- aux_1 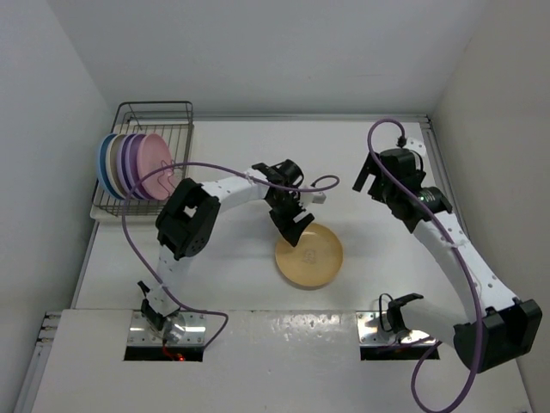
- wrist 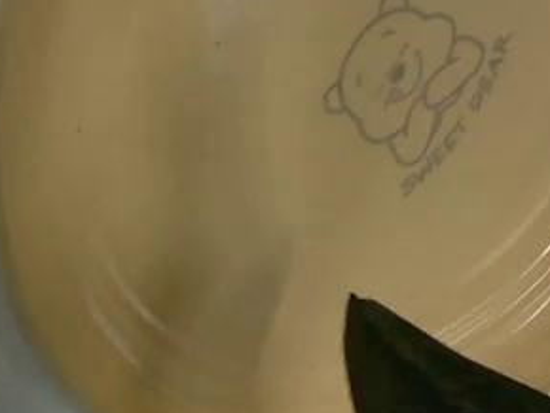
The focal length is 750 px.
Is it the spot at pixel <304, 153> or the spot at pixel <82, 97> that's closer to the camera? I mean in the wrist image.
The spot at pixel <82, 97>
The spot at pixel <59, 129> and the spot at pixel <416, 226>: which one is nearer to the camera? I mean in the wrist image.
The spot at pixel <59, 129>
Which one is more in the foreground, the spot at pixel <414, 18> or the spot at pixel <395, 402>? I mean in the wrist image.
The spot at pixel <395, 402>
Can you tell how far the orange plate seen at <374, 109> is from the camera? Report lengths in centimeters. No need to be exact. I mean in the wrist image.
18 cm
